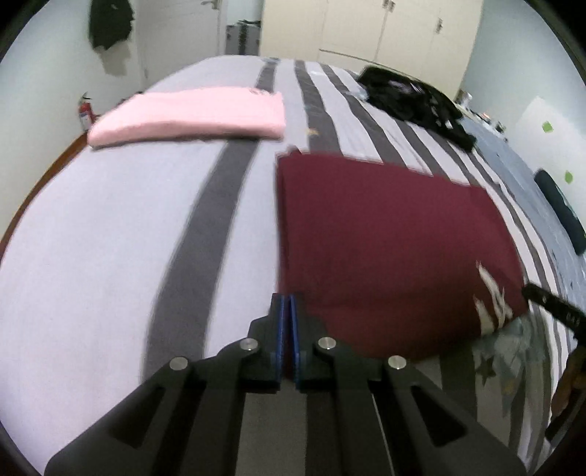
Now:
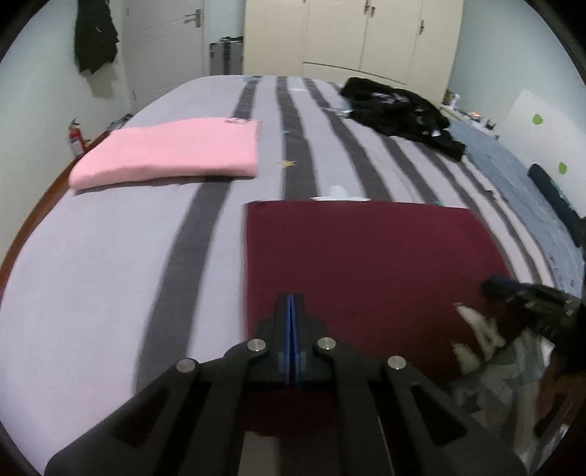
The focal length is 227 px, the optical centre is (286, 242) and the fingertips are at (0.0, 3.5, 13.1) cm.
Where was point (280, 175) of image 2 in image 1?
[306, 141]
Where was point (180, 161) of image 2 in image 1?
[206, 119]
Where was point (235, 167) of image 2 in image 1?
[262, 129]
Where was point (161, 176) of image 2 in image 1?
[186, 133]
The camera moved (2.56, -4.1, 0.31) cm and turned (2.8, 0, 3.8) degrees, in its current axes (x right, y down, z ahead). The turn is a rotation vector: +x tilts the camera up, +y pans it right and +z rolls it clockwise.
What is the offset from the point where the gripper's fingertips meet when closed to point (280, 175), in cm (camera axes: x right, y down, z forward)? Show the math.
Match in image 1: (306, 141)
Lens distortion: too large to triangulate
Depth ~ 30.2 cm
Right of the camera ~ -0.8 cm
Down from the camera ~ -9.1 cm
Offset = (right, down, depth) - fingertips = (-0.8, -9.1, 30.2) - (0.0, 3.5, 13.1) = (-0.8, -12.6, 17.1) cm
Is that point where the fingertips would close? no
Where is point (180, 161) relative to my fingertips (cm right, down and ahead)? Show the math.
Match in image 1: (206, 119)
Lens distortion: too large to triangulate
Depth ~ 27.1 cm
Right of the camera ~ -14.5 cm
Down from the camera ~ -11.1 cm
Offset = (right, down, depth) - fingertips = (-14.5, -11.1, 27.1) - (0.0, 3.5, 13.1) = (-14.5, -14.6, 14.0) cm
Is that point where the fingertips would close? no
